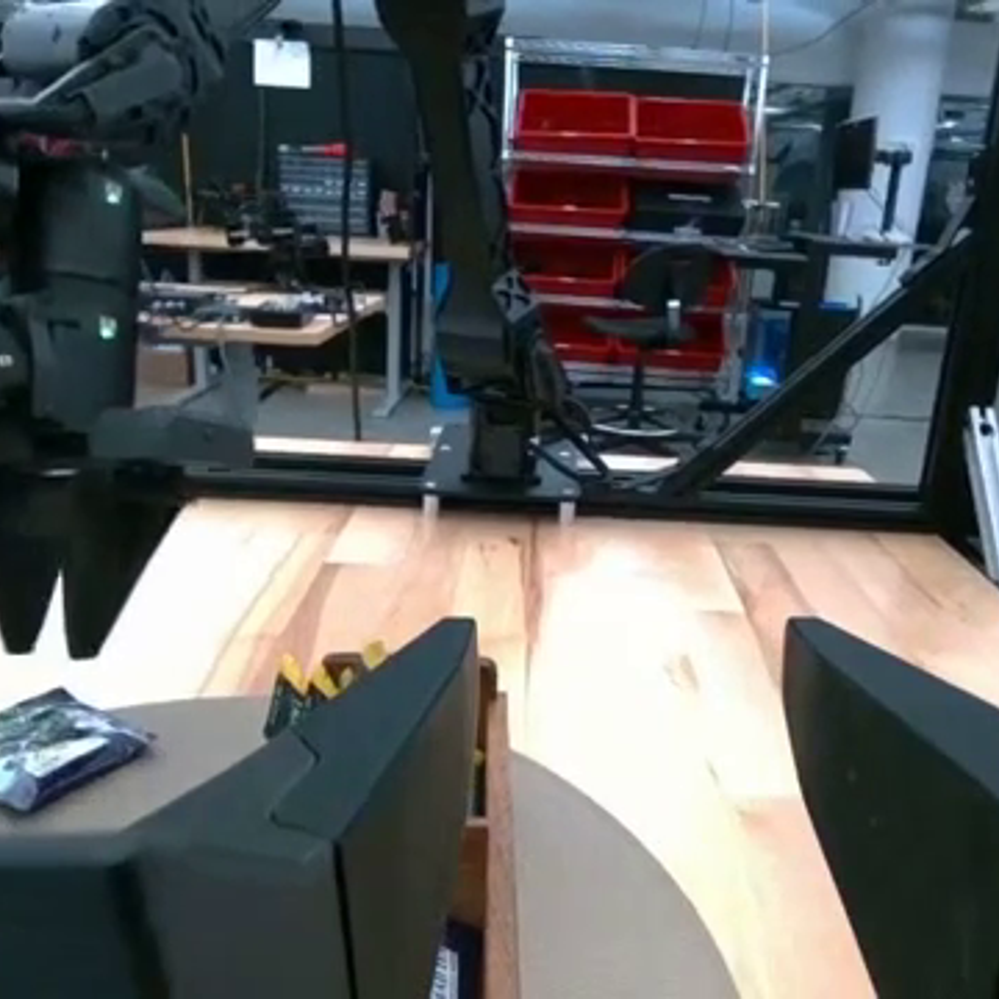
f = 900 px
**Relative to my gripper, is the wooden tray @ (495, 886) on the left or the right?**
left

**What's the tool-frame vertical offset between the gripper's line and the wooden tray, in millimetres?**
down: 138

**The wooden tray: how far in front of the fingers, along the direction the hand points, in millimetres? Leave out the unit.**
112

